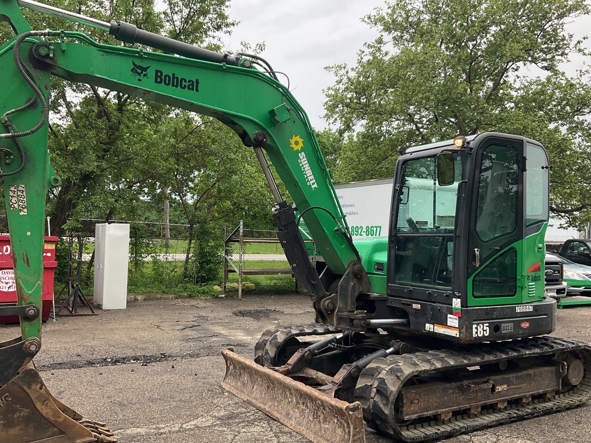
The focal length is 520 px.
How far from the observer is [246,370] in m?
5.67

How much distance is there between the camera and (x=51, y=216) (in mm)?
12382

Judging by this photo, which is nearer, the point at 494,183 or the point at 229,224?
the point at 494,183

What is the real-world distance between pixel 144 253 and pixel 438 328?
34.8 feet

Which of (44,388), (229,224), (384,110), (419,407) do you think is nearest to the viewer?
(44,388)

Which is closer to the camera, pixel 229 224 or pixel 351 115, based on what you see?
pixel 229 224

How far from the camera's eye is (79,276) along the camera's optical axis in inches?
444

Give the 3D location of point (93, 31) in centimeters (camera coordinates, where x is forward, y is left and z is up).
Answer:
(1193, 469, 440)

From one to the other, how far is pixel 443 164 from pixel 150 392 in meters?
4.09

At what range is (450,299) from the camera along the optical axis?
4.99 metres

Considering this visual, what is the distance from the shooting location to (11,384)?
152 inches

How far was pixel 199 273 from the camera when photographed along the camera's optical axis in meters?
15.2

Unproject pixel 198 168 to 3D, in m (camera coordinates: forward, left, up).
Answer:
(15.03, 2.81, 1.54)

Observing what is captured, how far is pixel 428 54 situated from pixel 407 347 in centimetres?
1559

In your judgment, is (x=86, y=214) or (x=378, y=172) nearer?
(x=86, y=214)

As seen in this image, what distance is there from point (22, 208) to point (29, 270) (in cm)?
50

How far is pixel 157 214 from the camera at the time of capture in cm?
1490

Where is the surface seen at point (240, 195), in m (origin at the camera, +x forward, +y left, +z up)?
(14.99, 1.59, 0.77)

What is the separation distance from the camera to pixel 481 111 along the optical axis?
60.7ft

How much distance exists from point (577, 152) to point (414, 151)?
50.3 feet

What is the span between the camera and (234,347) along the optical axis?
820cm

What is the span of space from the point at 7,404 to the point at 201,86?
308cm

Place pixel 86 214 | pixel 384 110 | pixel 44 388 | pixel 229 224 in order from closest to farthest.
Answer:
pixel 44 388, pixel 86 214, pixel 229 224, pixel 384 110
